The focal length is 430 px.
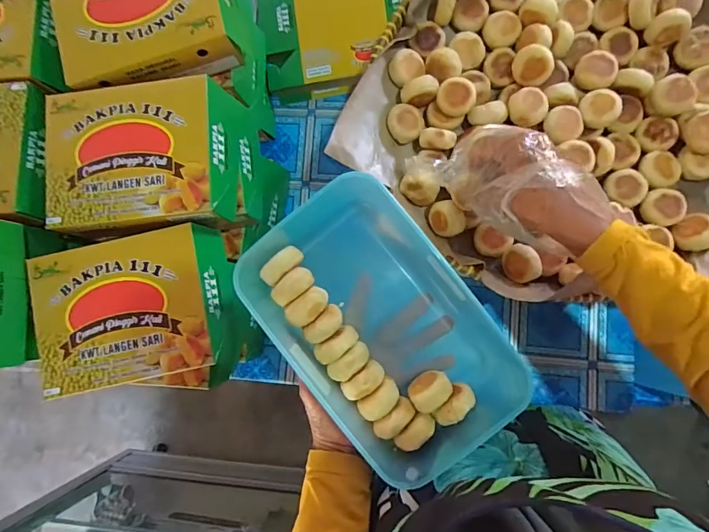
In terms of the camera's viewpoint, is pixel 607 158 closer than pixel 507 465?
No

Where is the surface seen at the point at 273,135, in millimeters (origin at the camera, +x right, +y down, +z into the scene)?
(-109, -176, 578)

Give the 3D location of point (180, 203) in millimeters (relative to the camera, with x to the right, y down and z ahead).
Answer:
(-149, -53, 367)

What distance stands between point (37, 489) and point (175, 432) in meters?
0.457

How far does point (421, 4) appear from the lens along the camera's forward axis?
47.4cm

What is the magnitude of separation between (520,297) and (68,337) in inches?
16.61

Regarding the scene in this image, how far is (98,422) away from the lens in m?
1.291

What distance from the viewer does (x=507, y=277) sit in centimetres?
45.2

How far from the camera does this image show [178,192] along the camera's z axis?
1.208ft

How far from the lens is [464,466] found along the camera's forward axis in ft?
1.130

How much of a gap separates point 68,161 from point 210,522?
100.2 cm

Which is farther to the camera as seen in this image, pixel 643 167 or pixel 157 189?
pixel 643 167

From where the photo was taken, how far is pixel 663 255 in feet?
1.023

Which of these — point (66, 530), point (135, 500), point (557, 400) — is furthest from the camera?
point (135, 500)

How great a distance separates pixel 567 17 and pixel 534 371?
40.2cm

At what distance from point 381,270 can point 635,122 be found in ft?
1.035

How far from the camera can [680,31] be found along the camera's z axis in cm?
44.1

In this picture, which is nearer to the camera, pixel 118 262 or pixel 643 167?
pixel 118 262

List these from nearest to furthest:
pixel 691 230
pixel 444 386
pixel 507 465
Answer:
pixel 507 465 → pixel 444 386 → pixel 691 230

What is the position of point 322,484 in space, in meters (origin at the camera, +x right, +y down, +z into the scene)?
(-0.029, 0.197, 0.387)

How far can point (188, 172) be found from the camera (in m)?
0.370

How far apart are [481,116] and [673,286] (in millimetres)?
254

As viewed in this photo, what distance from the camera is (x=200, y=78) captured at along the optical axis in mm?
380
